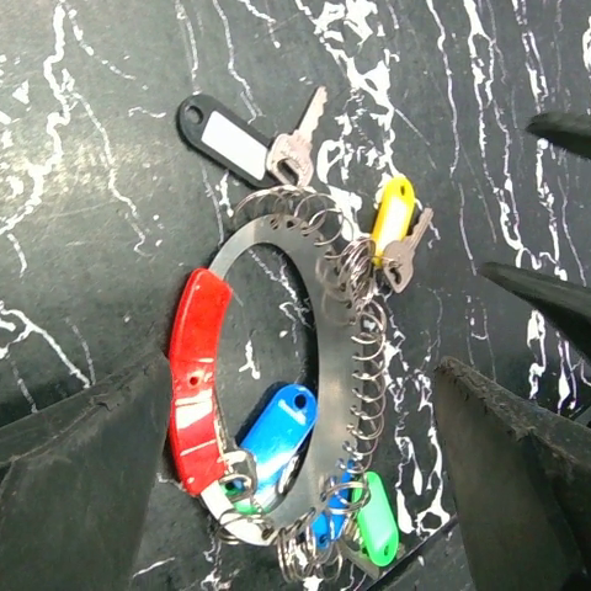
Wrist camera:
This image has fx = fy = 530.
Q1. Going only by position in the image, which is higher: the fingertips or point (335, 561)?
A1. the fingertips

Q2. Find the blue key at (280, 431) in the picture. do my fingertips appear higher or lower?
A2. higher

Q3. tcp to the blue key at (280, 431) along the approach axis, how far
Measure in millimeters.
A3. 16

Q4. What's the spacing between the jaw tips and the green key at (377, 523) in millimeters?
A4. 145

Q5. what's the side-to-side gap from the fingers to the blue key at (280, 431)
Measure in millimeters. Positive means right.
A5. -9

